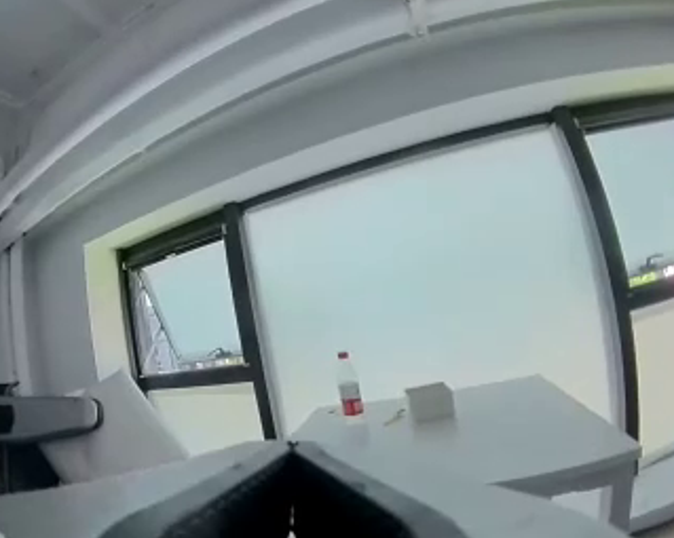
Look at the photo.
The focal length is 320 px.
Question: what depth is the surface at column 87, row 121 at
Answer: 93 centimetres.

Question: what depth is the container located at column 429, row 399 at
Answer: 83 centimetres.

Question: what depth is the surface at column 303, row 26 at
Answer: 91 centimetres.

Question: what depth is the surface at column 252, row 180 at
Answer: 138 centimetres.

